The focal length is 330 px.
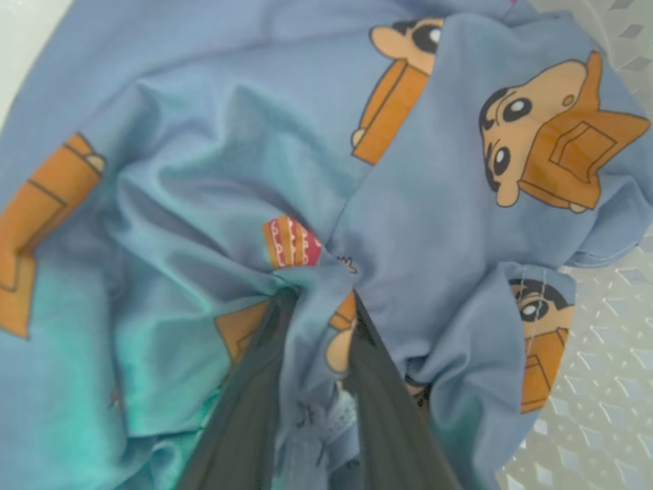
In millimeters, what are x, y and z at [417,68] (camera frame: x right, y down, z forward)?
(22, -43, 81)

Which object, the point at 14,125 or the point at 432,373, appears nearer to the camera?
the point at 14,125

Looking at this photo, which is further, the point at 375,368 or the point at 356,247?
the point at 356,247

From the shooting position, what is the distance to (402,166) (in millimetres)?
89

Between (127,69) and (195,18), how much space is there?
2.0 centimetres

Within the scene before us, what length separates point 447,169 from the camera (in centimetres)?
9.3

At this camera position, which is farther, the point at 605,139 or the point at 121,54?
the point at 605,139

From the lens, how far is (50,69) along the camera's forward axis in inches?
3.04

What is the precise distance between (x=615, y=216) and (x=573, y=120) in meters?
0.04

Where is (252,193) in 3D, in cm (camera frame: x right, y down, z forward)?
(-1.9, -1.3, 8.5)

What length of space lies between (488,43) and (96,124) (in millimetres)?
100

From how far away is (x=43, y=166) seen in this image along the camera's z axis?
0.238 ft

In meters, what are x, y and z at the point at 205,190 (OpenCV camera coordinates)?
(-0.029, -0.013, 0.081)

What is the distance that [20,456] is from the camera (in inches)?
3.12

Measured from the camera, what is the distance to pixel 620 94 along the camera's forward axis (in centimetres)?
10.0

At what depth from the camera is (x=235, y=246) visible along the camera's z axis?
8.5 centimetres

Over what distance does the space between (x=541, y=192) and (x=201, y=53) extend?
10.8cm

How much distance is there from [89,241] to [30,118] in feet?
0.11

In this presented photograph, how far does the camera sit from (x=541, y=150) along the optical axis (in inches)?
4.09

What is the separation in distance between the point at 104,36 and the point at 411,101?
0.250 feet

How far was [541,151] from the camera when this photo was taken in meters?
0.10
